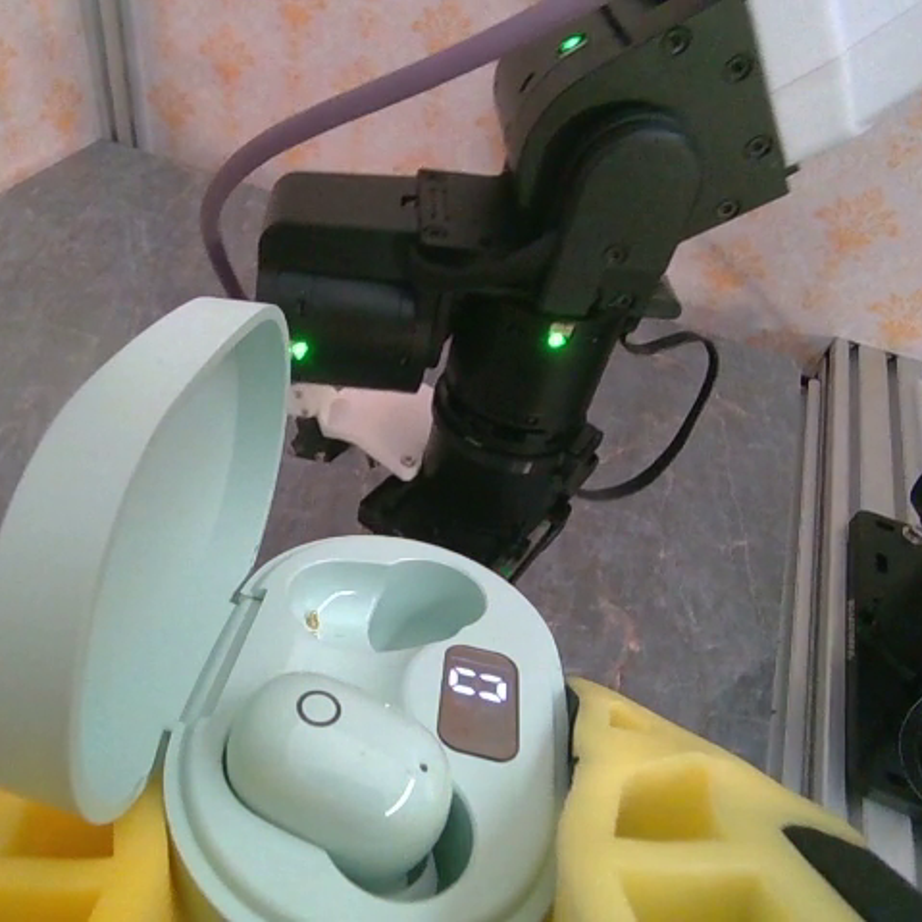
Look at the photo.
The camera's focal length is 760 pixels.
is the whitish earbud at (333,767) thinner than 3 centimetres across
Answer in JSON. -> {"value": true}
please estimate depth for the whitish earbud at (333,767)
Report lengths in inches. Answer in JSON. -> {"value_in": 2.6}
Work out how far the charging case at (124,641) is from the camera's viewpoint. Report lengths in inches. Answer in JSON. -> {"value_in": 2.9}
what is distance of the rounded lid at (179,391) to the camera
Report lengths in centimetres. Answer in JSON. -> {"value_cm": 6.2}
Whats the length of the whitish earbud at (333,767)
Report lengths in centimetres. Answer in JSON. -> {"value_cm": 2.1}
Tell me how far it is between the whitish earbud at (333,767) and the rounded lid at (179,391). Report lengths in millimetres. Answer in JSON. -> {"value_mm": 34}
